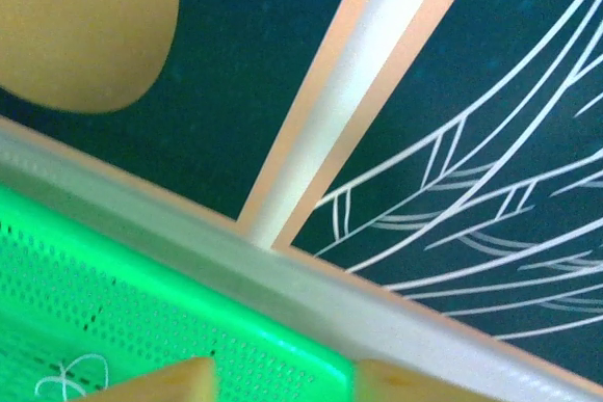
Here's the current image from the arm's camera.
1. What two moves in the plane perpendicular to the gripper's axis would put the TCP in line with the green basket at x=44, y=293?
Left: 16.4cm and down: 9.4cm
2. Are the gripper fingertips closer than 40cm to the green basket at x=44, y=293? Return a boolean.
True
